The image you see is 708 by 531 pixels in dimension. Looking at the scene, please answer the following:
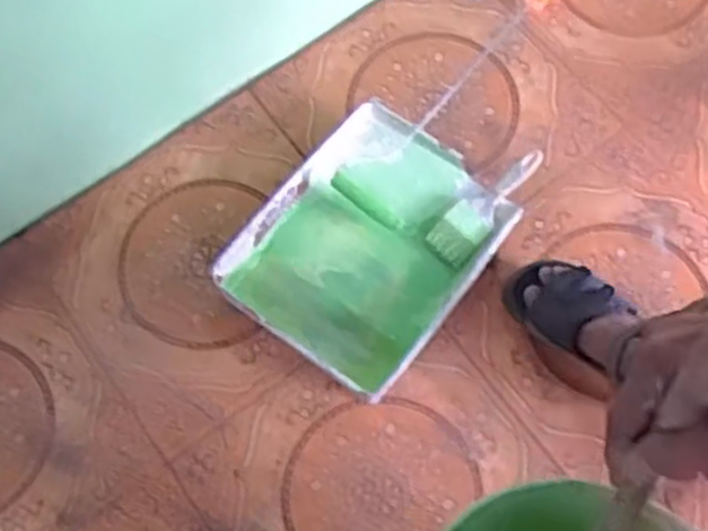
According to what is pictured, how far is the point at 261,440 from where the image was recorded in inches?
46.96

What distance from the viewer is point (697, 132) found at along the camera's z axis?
132.8cm

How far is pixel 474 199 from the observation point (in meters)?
1.240

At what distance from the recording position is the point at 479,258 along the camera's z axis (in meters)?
1.201

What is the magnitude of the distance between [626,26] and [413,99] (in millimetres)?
352

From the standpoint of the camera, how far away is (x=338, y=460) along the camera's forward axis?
1174mm

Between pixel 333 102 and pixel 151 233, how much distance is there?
0.341m

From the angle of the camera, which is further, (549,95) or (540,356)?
(549,95)

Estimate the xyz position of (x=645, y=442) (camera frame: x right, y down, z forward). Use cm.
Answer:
(14.4, 8.7, 44.7)

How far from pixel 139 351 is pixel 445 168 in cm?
49.9

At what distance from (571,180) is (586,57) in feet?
0.707

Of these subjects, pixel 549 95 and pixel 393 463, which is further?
pixel 549 95

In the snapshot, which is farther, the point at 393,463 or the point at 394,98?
the point at 394,98

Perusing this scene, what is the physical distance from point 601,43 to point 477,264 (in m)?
0.450

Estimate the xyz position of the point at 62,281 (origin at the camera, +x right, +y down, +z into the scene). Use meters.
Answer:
(-0.420, 0.024, 1.297)

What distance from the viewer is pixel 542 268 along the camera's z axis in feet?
3.842

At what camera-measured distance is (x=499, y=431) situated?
1.177m

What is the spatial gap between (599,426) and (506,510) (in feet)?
1.971

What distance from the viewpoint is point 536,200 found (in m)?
1.306

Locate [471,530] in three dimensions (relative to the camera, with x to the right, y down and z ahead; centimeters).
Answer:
(7.8, 17.5, 59.9)

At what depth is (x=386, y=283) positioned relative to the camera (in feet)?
4.030
